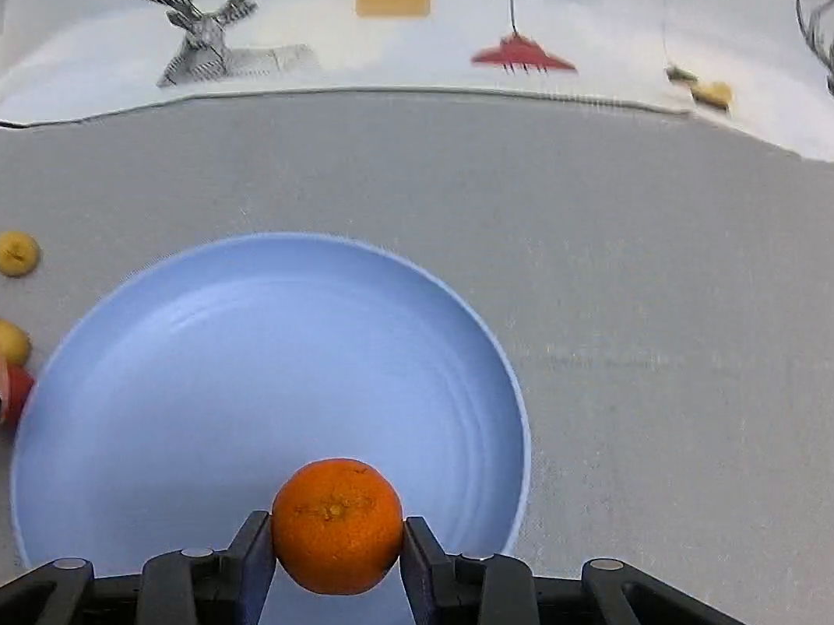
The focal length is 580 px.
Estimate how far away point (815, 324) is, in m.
0.243
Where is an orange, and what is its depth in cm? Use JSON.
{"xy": [337, 524], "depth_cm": 13.0}
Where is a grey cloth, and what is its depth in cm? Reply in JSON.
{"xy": [731, 328], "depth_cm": 24.7}
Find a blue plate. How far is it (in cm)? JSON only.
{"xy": [247, 359], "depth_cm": 24.9}
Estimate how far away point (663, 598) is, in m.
0.076
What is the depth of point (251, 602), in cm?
10.1
